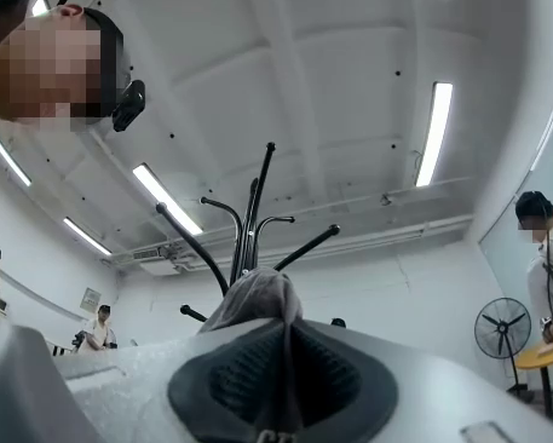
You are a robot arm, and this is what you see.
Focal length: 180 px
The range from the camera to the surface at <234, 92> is 6.9 ft.
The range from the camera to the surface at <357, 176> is 10.0 ft.
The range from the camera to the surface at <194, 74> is 6.2 ft.
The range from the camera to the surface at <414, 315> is 6.6 ft.
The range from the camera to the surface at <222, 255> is 11.4 ft.
